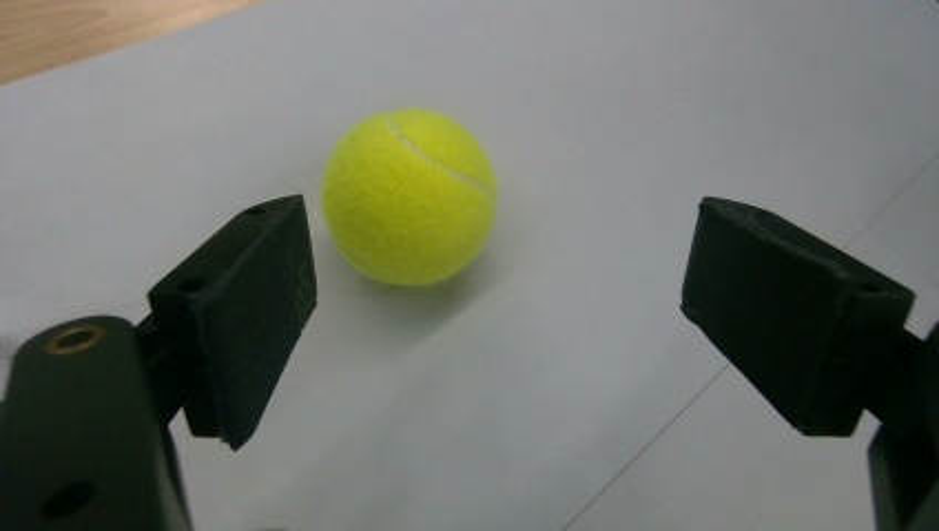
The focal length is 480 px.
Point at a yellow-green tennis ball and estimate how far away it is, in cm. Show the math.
Location: (408, 182)
Edge pixels: (408, 111), (408, 284)
Apparent size = 284 - 111 = 173 px
True size: about 6.0 cm
Depth = focal length * true size / apparent size = 480 * 6.0 / 173 = 16.6 cm
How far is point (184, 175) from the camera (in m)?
0.21
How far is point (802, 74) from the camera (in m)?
0.31
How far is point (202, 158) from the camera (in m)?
0.22
